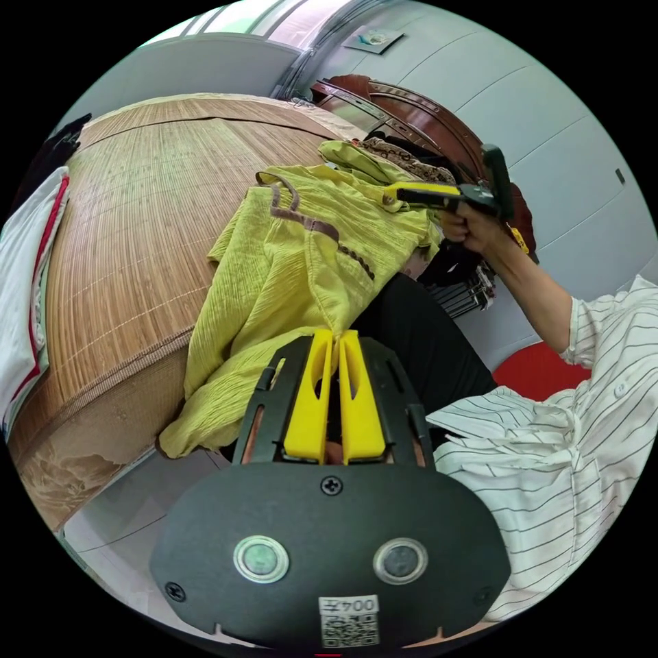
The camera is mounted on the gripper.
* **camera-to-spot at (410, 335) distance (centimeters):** 37
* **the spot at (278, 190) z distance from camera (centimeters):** 32
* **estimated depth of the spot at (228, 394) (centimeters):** 20
